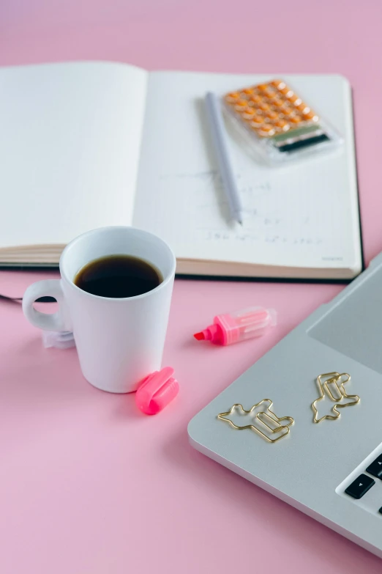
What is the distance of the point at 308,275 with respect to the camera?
690mm

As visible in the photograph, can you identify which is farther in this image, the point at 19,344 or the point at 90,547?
the point at 19,344

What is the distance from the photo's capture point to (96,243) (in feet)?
1.81

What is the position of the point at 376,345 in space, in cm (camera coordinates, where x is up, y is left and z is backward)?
(-5, -16, -59)

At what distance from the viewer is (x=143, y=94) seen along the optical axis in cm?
89

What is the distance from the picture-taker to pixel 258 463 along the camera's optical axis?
49 centimetres

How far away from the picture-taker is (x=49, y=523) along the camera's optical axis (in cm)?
48

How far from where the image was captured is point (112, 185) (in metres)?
0.74

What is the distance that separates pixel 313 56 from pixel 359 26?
0.13 metres

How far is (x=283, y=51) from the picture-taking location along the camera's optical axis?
108cm

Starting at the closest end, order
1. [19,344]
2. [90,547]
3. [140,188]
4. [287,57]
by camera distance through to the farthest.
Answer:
[90,547]
[19,344]
[140,188]
[287,57]

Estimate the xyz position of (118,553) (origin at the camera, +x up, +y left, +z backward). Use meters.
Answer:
(-0.18, 0.05, -0.46)

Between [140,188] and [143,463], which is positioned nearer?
[143,463]

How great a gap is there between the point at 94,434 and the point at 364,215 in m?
0.42

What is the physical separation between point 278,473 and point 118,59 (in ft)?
2.52

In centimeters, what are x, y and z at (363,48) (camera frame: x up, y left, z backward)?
(39, -28, -108)

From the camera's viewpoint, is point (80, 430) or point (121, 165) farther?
point (121, 165)

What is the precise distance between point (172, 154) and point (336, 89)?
0.89ft

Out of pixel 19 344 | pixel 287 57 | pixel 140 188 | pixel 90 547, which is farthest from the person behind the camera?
pixel 287 57

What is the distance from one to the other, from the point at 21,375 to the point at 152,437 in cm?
13

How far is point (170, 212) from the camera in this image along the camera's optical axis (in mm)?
735

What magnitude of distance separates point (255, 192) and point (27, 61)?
483 millimetres

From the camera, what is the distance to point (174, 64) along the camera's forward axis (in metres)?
1.04
